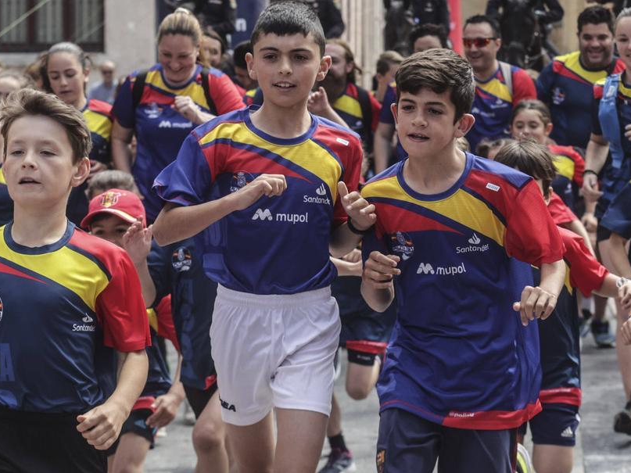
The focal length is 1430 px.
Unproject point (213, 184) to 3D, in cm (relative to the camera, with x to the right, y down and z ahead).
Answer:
(-41, -21, 573)

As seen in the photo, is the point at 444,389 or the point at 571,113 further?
the point at 571,113

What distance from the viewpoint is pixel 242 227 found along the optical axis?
18.6 feet

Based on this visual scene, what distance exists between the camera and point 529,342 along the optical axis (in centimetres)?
536

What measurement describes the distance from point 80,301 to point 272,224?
3.40ft

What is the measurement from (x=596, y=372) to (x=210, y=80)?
417 centimetres

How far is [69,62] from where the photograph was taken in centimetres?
890

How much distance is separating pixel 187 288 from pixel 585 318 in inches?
235

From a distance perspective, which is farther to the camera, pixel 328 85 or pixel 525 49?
pixel 525 49

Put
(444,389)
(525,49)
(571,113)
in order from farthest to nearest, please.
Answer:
(525,49) → (571,113) → (444,389)

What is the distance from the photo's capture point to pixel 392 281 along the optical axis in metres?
5.30

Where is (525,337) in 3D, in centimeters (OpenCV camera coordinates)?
(78, 38, 532)

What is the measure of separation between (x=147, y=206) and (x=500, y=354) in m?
3.91

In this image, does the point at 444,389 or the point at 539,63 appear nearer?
the point at 444,389

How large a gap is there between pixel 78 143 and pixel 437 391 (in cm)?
156

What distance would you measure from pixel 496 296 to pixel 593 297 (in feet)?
23.2

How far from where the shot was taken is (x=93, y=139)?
8972 millimetres

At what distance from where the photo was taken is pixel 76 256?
4887 millimetres

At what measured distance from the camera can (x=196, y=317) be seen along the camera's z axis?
7.32 m

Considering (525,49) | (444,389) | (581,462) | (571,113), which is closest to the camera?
(444,389)

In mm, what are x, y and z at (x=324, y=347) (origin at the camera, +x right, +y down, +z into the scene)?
(38, 443, 5692)

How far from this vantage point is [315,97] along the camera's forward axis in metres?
7.08

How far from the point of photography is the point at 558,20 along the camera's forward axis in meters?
15.6
